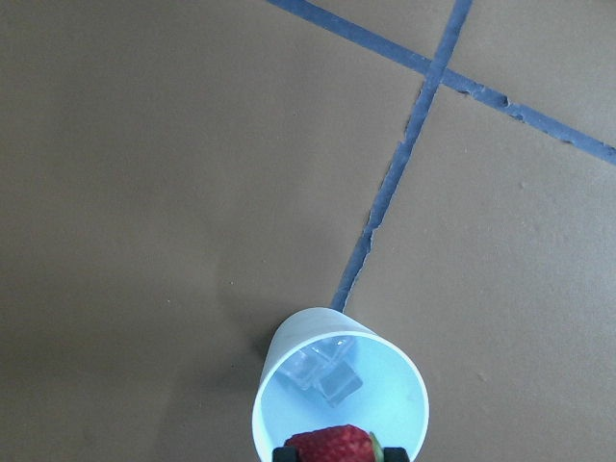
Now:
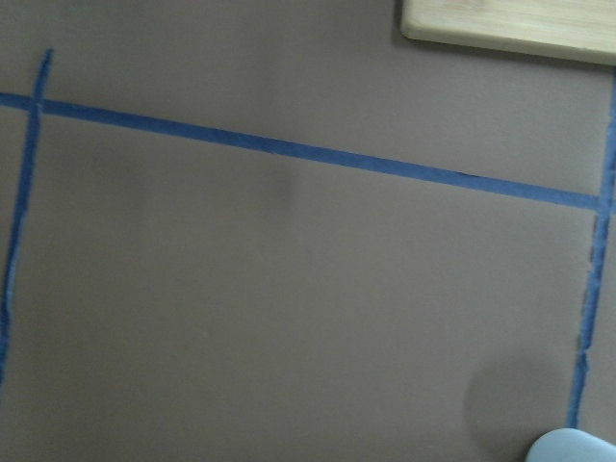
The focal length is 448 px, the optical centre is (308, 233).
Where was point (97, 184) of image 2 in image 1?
out of view
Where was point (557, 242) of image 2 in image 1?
[373, 99]
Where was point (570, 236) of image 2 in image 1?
[389, 96]
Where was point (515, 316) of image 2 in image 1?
[305, 171]
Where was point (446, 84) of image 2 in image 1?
out of view
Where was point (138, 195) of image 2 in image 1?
out of view
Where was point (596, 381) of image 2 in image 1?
[376, 266]
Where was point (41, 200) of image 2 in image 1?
out of view
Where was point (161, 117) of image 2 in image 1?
out of view
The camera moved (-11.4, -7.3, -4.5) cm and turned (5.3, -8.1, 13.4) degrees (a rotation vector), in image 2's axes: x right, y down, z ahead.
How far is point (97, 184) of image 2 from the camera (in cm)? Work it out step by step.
In image 1: out of view, so can't triangulate
Estimated depth: about 31.0 cm
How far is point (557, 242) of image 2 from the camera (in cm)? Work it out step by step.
In image 1: (373, 99)
Lens distortion: small
Without the rotation = (373, 99) rotated by (-5.3, 8.1, -13.4) degrees = (408, 121)
Disparity in x = 408 - 557 = -149 px
Pixels from centre = 408 - 308 = 100 px
Depth = (focal length * move right - pixels from centre * move ahead) / disparity = (448 * (-11.4) - 100 * (-4.5)) / (-149) = (-5107.2 - (-450)) / (-149) = -4657.2 / (-149) = 31.3 cm
